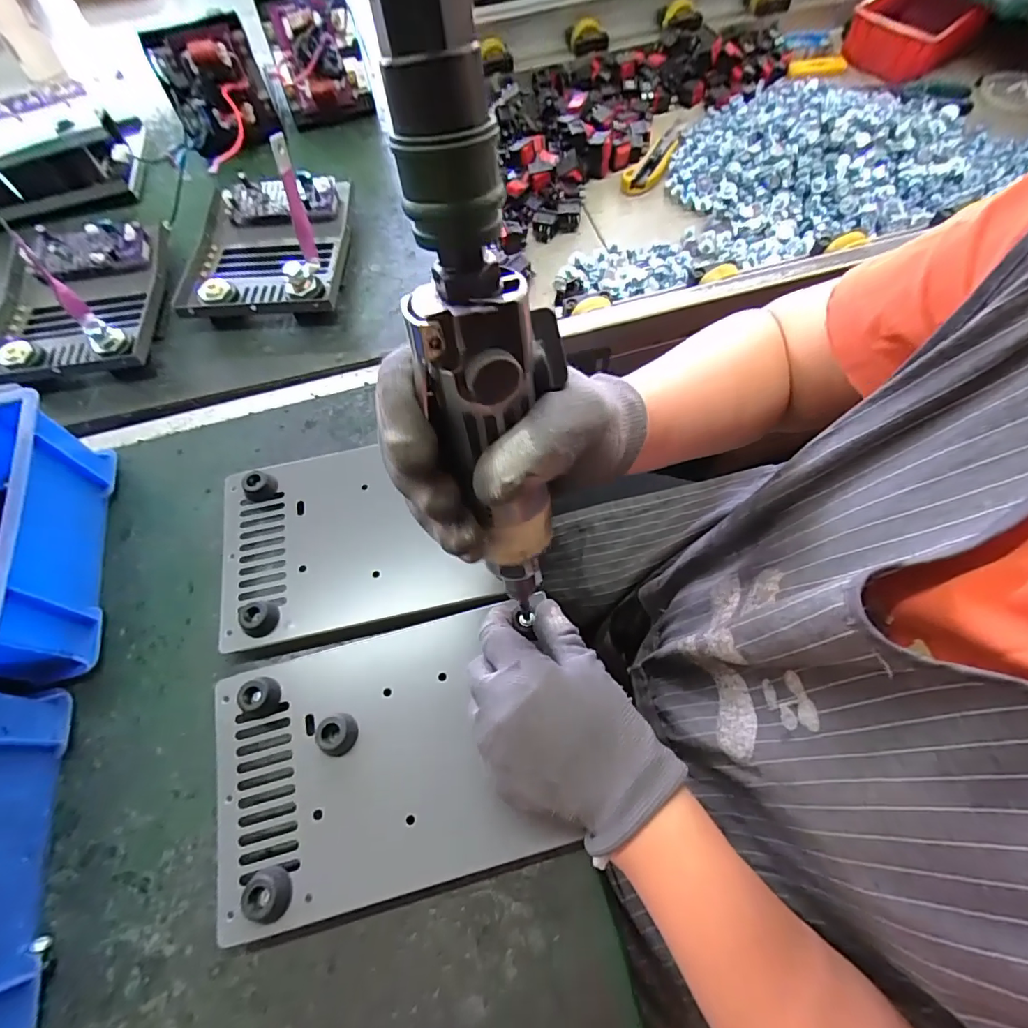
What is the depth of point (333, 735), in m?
0.299
